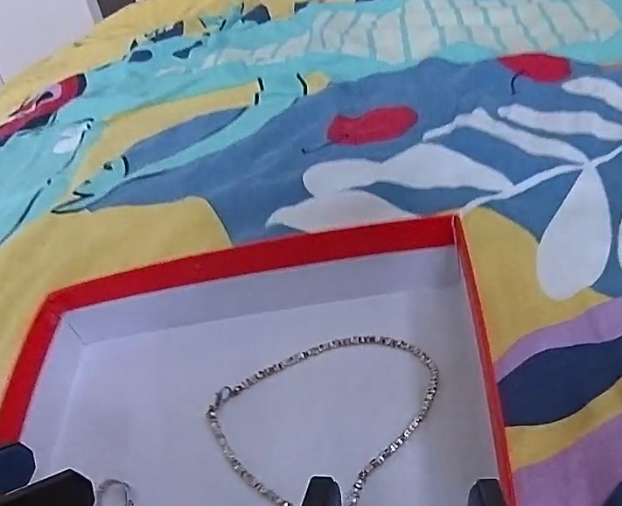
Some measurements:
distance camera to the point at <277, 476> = 0.19 m.
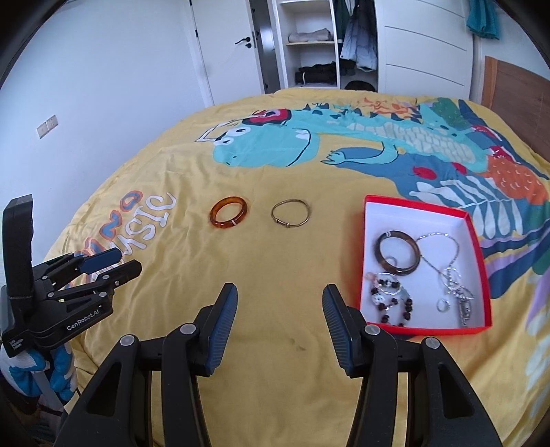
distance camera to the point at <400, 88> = 1.01 m.
